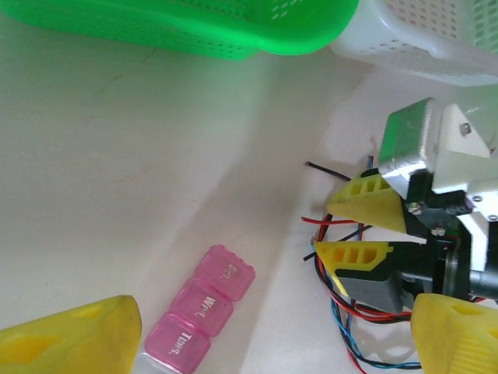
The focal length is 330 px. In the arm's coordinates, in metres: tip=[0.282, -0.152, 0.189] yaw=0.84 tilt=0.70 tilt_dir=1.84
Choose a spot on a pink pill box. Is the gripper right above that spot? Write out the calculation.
Pink pill box: pixel (199, 303)
Going straight down, the gripper lands at: (180, 262)
Gap right in the picture ≈ 0.009 m
Gap up in the picture ≈ -0.027 m
Picture right, in the arm's axes = (cos(yaw), sin(yaw)) = (cos(0.84), sin(0.84)) = (0.667, 0.745)
Picture up, in the arm's axes = (-sin(yaw), cos(yaw)) = (-0.745, 0.667)
Move = gap right * picture right + gap up * picture up = 0.009 * (0.667, 0.745) + (-0.027) * (-0.745, 0.667) = (0.026, -0.011) m
Goal = tip + move = (0.282, -0.152) + (0.026, -0.011) = (0.308, -0.163) m
Distance to move = sqrt(0.026^2 + (-0.011)^2) = 0.028 m
Lined up (within 0.02 m)? 0.028 >= 0.02, so no
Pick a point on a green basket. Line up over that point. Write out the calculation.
Green basket: pixel (217, 21)
Going straight down, the gripper lands at: (180, 262)
Gap right in the picture ≈ 0.001 m
Gap up in the picture ≈ 0.132 m
Picture right, in the arm's axes = (cos(yaw), sin(yaw)) = (cos(0.84), sin(0.84)) = (0.667, 0.745)
Picture up, in the arm's axes = (-sin(yaw), cos(yaw)) = (-0.745, 0.667)
Move = gap right * picture right + gap up * picture up = 0.001 * (0.667, 0.745) + 0.132 * (-0.745, 0.667) = (-0.098, 0.089) m
Goal = tip + move = (0.282, -0.152) + (-0.098, 0.089) = (0.184, -0.063) m
Distance to move = sqrt((-0.098)^2 + 0.089^2) = 0.132 m
Lined up already (within 0.02 m)? 0.132 >= 0.02, so no
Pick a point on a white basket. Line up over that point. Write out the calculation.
White basket: pixel (447, 48)
Going straight down, the gripper lands at: (180, 262)
Gap right in the picture ≈ 0.164 m
Gap up in the picture ≈ 0.148 m
Picture right, in the arm's axes = (cos(yaw), sin(yaw)) = (cos(0.84), sin(0.84)) = (0.667, 0.745)
Picture up, in the arm's axes = (-sin(yaw), cos(yaw)) = (-0.745, 0.667)
Move = gap right * picture right + gap up * picture up = 0.164 * (0.667, 0.745) + 0.148 * (-0.745, 0.667) = (-0.001, 0.221) m
Goal = tip + move = (0.282, -0.152) + (-0.001, 0.221) = (0.281, 0.069) m
Distance to move = sqrt((-0.001)^2 + 0.221^2) = 0.221 m
Lined up already (within 0.02 m)? 0.221 >= 0.02, so no
